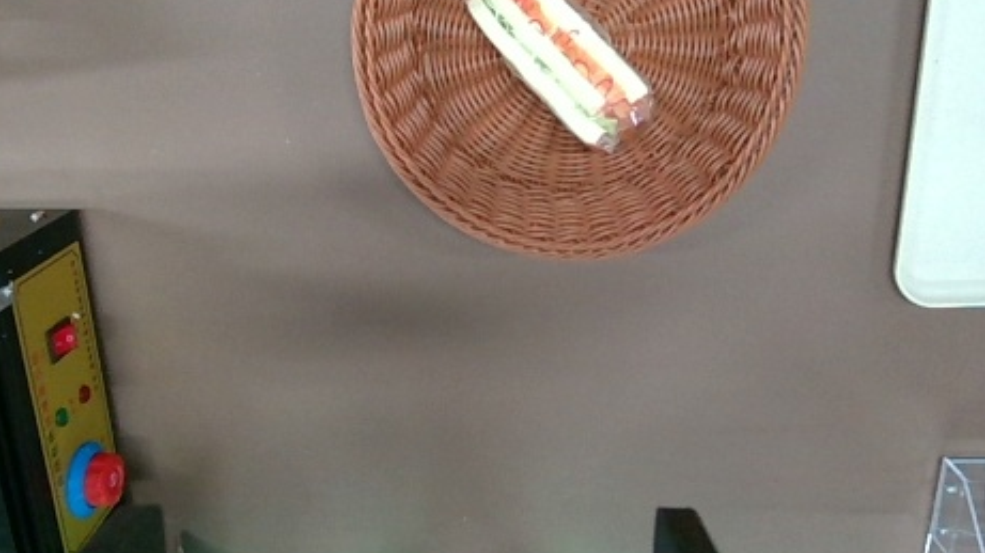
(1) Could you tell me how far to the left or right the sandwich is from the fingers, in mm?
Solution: right 63 millimetres
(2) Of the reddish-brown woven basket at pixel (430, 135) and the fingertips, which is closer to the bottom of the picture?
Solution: the fingertips
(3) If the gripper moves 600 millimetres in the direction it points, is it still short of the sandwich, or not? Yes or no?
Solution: no
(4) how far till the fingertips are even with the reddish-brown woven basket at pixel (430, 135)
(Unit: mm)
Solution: 442 millimetres
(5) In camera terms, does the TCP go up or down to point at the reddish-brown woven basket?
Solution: up
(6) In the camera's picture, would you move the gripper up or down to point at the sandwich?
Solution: up
